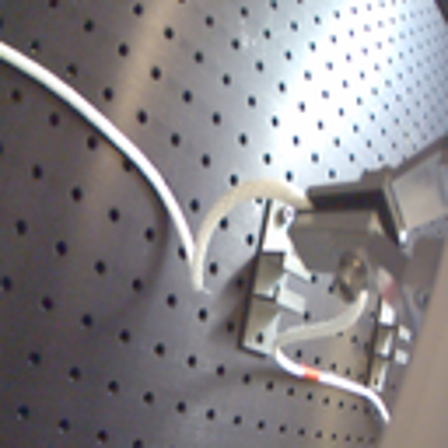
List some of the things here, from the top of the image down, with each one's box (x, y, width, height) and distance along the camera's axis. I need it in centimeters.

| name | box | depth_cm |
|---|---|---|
| white cable | [0, 42, 192, 220] | 20.5 |
| metal bracket | [242, 200, 70, 154] | 25.7 |
| metal bracket | [368, 301, 45, 91] | 37.1 |

